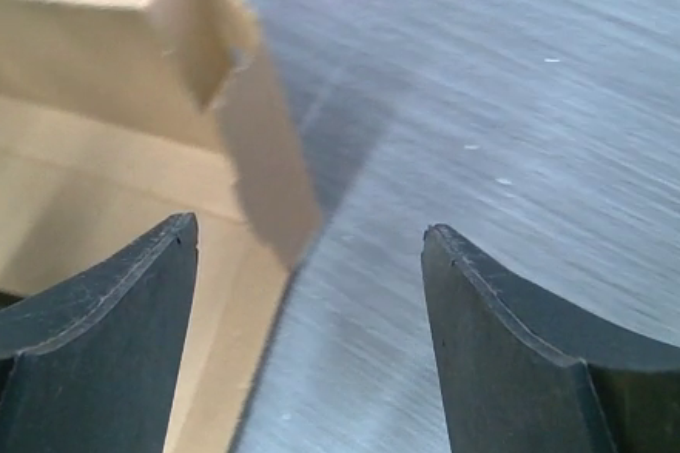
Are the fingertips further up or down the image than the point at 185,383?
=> In the image, the fingertips appear further up.
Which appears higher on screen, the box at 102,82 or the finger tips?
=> The box at 102,82 is higher in the picture.
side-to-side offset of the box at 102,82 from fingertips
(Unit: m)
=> Relative to the jaws, the side-to-side position of the box at 102,82 is 0.096 m left.
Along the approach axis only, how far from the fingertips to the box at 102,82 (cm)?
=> The fingertips would draw even with the box at 102,82 after a forward move of 11.9 cm.
